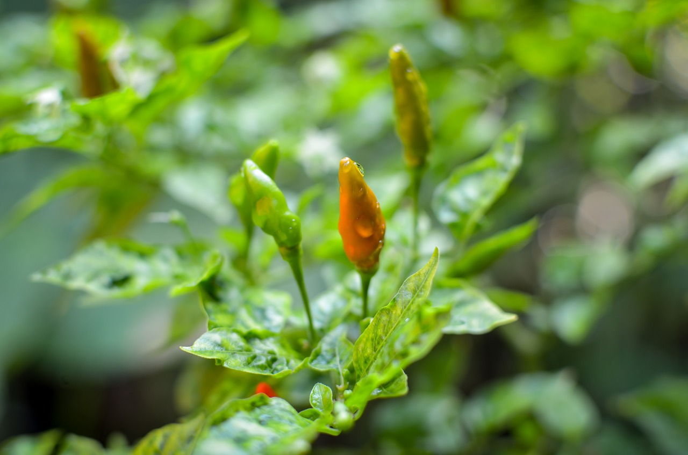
A straight line from the yellow chili pepper located at (410, 107) to the pepper stem located at (415, 209) would be 3cm long.
Between the green leaf located at (129, 268) and the green chili pepper located at (277, 224), the one lying at greater depth is the green leaf.
The distance of the green chili pepper located at (277, 224) from the green leaf located at (129, 268) is about 5cm.
From the viewpoint of this photo, the pepper stem located at (415, 209) is 21cm away.
Between point (235, 300) and the orange chili pepper located at (360, 218), the distance is 4cm.
Measured from the camera, the yellow chili pepper located at (410, 107) is 20cm away.
Of point (656, 252) and point (264, 356), the one farther from the camera is point (656, 252).
